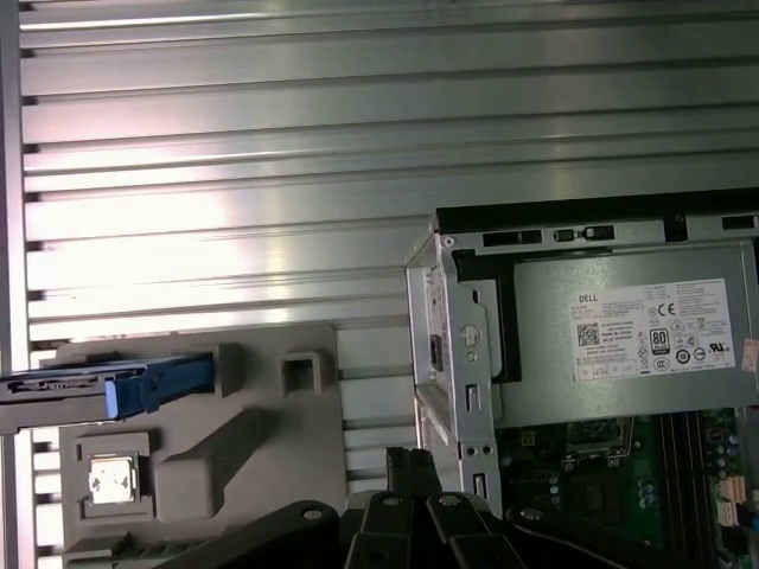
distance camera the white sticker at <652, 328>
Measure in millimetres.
220 mm
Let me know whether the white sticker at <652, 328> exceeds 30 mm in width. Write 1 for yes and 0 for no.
1
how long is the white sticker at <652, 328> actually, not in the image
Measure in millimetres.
77 mm
